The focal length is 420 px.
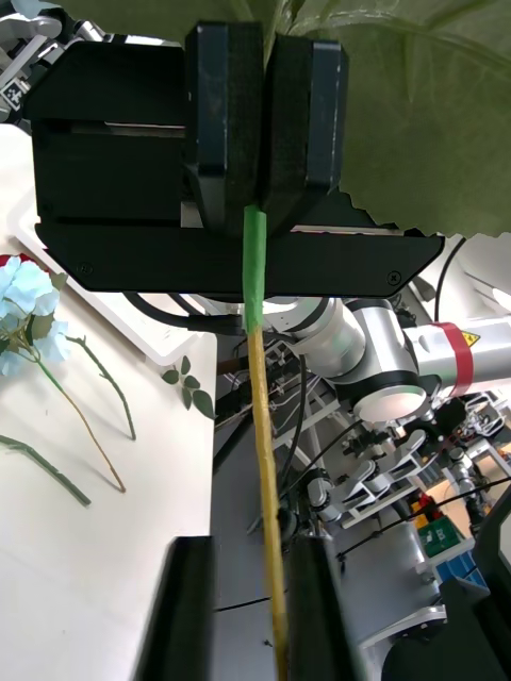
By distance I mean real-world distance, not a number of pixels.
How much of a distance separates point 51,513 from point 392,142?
46.2 centimetres

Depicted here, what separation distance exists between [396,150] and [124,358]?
673 mm

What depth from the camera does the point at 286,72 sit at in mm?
64

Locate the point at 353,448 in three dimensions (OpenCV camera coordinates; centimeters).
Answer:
(56.4, 60.5, 233.7)

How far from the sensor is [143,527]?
1.715 ft

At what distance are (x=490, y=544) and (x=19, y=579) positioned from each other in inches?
18.60

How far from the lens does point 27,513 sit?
0.41 meters

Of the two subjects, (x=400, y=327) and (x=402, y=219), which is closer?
(x=402, y=219)

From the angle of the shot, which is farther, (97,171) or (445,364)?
(445,364)

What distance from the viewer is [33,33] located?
75.78 inches

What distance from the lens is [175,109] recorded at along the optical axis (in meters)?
0.11

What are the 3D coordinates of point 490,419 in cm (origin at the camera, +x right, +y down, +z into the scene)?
(130.0, 43.4, 227.4)

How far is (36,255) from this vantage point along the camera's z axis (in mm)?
671

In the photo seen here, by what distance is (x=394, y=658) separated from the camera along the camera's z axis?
0.47 meters

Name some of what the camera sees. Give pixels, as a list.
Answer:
- long yellow-green stem [267, 426]

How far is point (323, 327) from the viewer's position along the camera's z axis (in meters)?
0.38

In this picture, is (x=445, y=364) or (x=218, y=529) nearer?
(x=445, y=364)

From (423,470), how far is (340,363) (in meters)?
2.37
